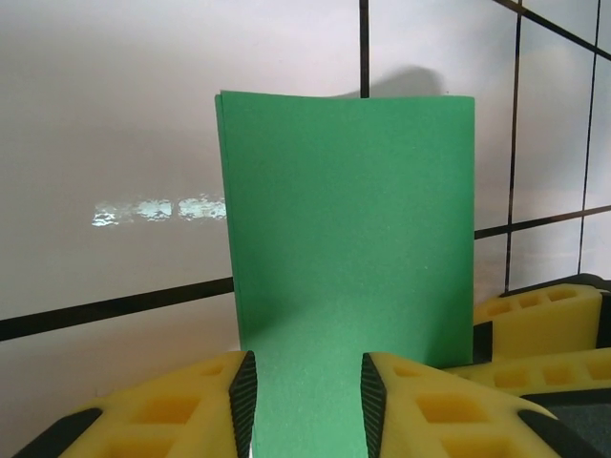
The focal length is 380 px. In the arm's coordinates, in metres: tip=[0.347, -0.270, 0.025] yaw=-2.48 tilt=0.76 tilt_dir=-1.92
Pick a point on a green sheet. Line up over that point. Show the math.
Green sheet: pixel (336, 266)
Where the gripper would land: (276, 350)
Offset right in the picture ≈ 0.020 m
Offset up in the picture ≈ 0.021 m
Picture right, in the arm's axes = (cos(yaw), sin(yaw)) = (cos(-2.48), sin(-2.48)) = (-0.789, -0.614)
Picture up, in the arm's axes = (-sin(yaw), cos(yaw)) = (0.614, -0.789)
Move = offset right × picture right + offset up × picture up = 0.020 × (-0.789, -0.614) + 0.021 × (0.614, -0.789) = (-0.003, -0.029) m
Target = tip + move = (0.347, -0.270) + (-0.003, -0.029) = (0.344, -0.299) m
Distance to move = √((-0.003)² + (-0.029)²) = 0.029 m
Lined up to begin with (within 0.02 m)? 0.029 ≥ 0.02, so no
